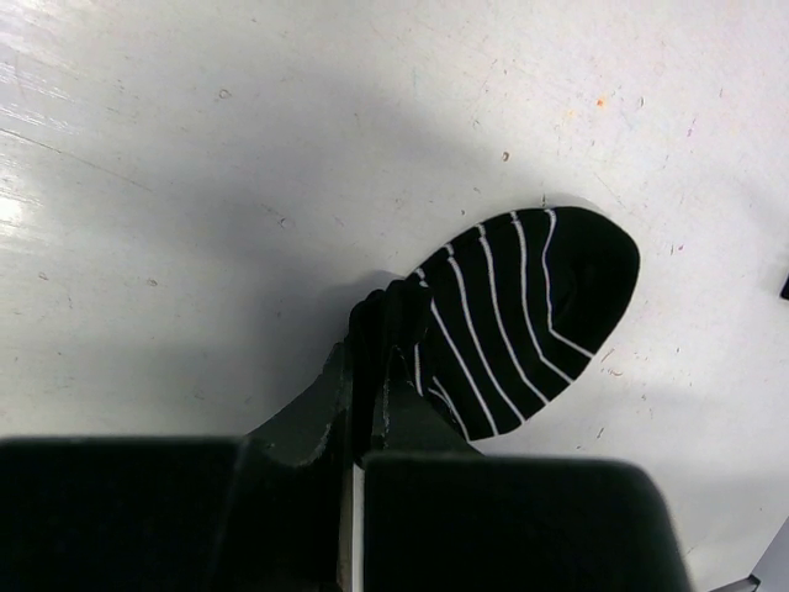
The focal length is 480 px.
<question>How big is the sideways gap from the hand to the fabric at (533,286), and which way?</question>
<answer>Right 57mm.</answer>
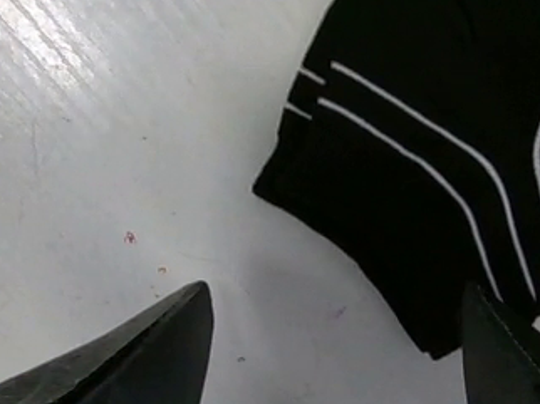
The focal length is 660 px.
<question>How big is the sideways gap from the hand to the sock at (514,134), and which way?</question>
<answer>Right 44mm.</answer>
